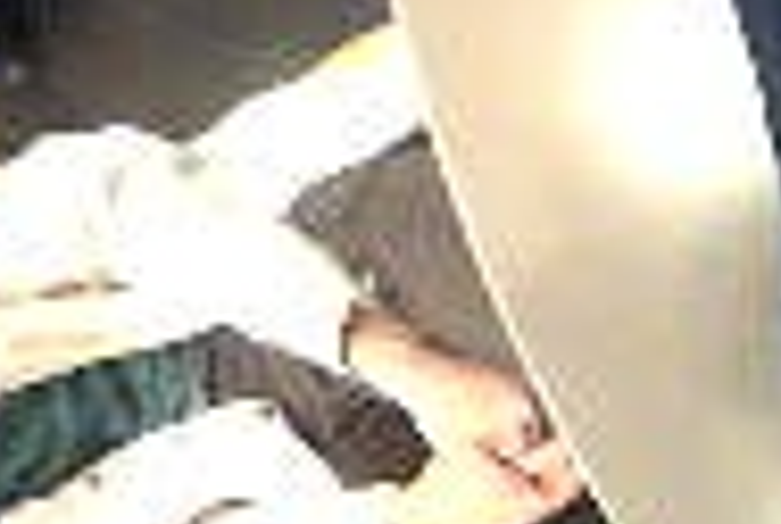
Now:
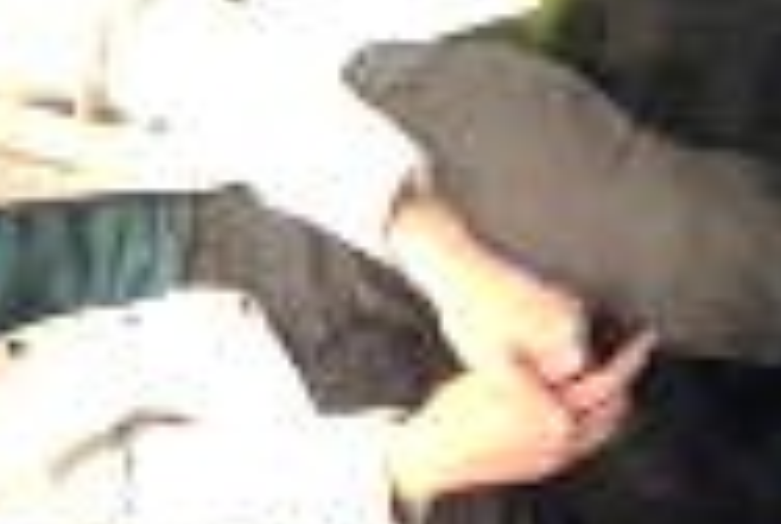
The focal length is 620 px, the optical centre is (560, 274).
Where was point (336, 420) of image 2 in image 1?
[357, 493]
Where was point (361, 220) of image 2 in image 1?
[325, 345]
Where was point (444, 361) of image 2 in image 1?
[423, 443]
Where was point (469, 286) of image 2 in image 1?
[421, 387]
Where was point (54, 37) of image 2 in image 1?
[51, 242]
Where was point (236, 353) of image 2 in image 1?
[270, 449]
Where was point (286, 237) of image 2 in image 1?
[285, 352]
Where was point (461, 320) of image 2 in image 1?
[422, 413]
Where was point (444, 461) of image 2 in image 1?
[441, 523]
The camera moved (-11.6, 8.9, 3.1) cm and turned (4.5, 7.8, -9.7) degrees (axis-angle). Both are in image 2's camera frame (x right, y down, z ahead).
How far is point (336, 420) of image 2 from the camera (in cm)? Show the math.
In image 1: (357, 493)
Lens distortion: too large to triangulate
Depth by eye ≈ 42.8 cm
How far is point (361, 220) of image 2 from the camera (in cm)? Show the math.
In image 1: (325, 345)
Lens distortion: too large to triangulate
Depth by eye ≈ 36.5 cm
